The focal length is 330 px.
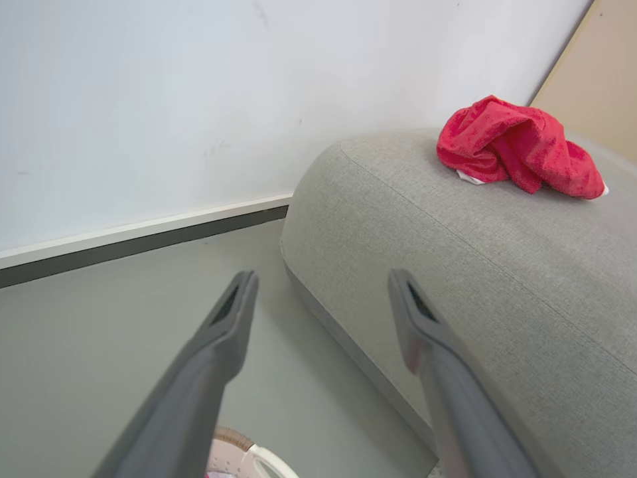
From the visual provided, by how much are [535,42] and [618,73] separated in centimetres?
36.0

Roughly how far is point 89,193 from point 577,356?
67.9cm

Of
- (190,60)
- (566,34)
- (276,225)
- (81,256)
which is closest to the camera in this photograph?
(190,60)

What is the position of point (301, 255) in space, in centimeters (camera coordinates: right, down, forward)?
(-2.7, 2.8, 52.9)

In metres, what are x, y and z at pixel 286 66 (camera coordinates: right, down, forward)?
(-0.059, -0.317, 0.605)

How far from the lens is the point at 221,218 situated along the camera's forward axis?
71.6 centimetres

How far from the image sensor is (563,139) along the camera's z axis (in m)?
0.39

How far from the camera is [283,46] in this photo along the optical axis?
0.58m

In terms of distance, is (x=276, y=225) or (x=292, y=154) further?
(x=276, y=225)

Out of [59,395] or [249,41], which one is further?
[249,41]

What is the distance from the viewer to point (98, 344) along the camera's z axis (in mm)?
482

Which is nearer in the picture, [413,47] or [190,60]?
[190,60]

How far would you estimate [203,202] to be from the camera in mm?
674

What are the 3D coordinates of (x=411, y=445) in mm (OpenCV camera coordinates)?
(148, 328, 494)

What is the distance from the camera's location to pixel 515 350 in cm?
31.9

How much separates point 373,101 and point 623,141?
3.531ft

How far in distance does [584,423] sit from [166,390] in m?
0.39

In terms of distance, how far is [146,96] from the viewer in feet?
1.60

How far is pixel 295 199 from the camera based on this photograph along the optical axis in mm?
530

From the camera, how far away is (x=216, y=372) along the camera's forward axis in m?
0.08

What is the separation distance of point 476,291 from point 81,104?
21.96 inches

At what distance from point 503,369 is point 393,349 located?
13.9 cm

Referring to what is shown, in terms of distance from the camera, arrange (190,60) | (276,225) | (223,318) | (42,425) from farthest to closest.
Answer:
(276,225), (190,60), (42,425), (223,318)
